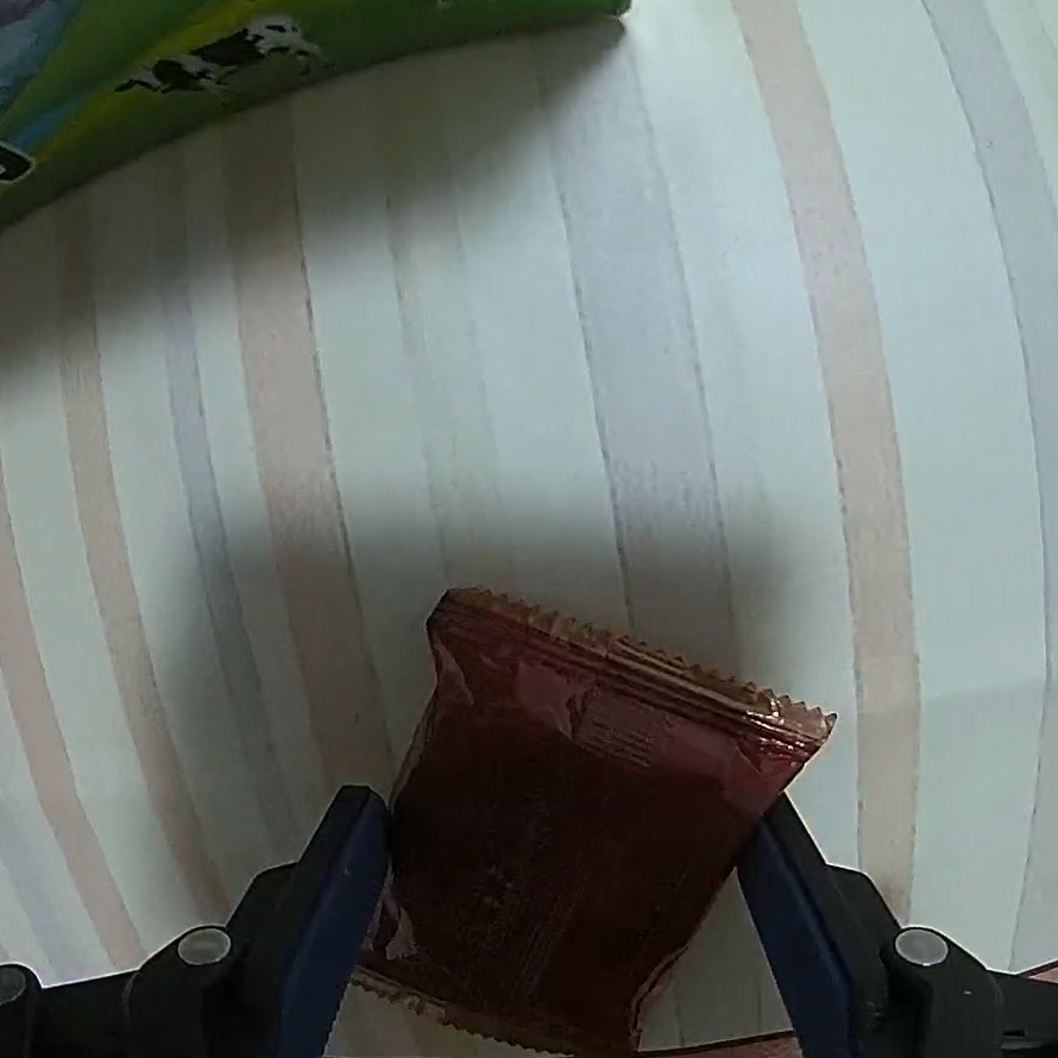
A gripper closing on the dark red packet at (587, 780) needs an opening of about 0.047 m.
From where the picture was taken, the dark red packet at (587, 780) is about 0.096 m away.
